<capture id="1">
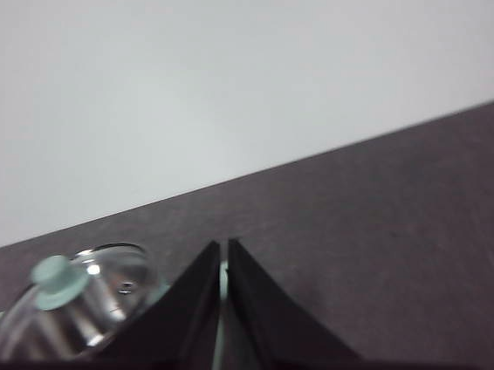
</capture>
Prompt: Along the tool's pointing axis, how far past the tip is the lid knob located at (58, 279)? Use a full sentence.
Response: Moving straight along its axis, the tool tip reaches the level of the lid knob located at (58, 279) after 169 mm.

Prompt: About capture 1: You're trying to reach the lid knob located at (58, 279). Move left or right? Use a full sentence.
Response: Measured against the claw, the lid knob located at (58, 279) lies left.

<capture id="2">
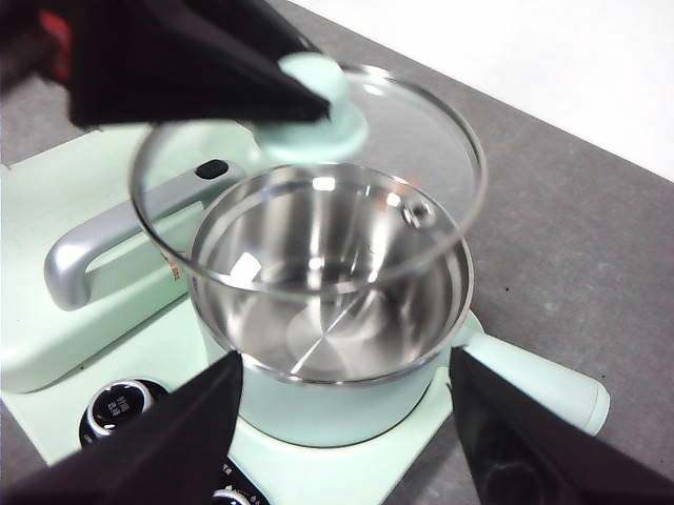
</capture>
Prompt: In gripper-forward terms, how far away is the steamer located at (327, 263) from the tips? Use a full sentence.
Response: In the gripper's forward direction, the gap from the tips to the steamer located at (327, 263) measures 190 mm.

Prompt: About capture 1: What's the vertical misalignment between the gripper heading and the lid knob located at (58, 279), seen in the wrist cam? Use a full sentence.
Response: In the end effector frame, the vertical misalignment between the approach axis and the lid knob located at (58, 279) is 142 mm down.

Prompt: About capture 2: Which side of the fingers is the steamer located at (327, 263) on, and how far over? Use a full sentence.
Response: The TCP must translate sideways to align with the steamer located at (327, 263), by 13 mm left.

